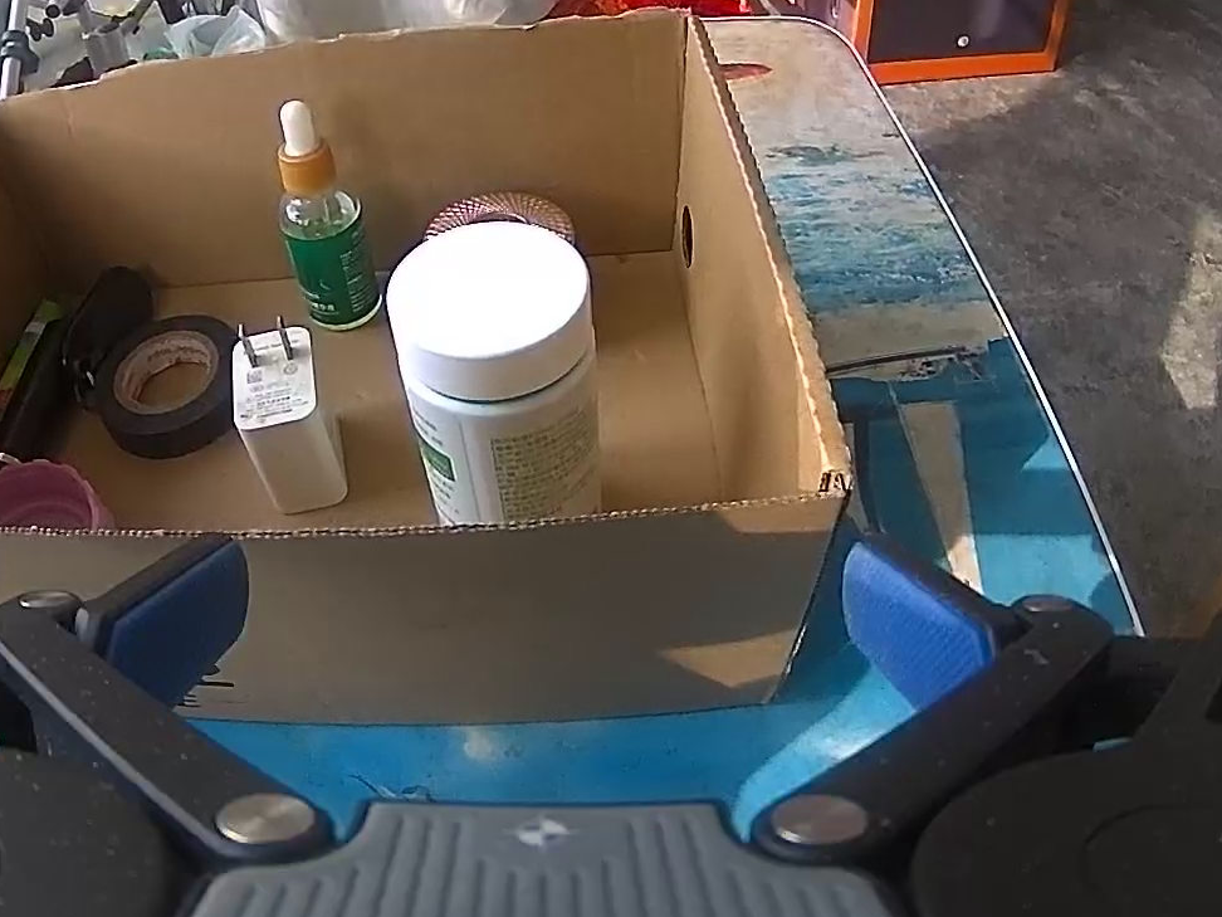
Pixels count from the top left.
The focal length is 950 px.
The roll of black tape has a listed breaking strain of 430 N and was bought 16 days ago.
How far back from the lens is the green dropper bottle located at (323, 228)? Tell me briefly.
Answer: Depth: 0.363 m.
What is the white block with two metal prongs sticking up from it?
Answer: It is a plug-in power adapter, like a phone charger.
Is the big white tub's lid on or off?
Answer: On
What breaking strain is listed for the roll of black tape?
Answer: The roll of black tape has a listed breaking strain of 430 N.
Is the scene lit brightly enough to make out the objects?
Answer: Yes, it's brightly lit
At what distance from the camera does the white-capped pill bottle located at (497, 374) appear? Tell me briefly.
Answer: Looks like 0.231 m.
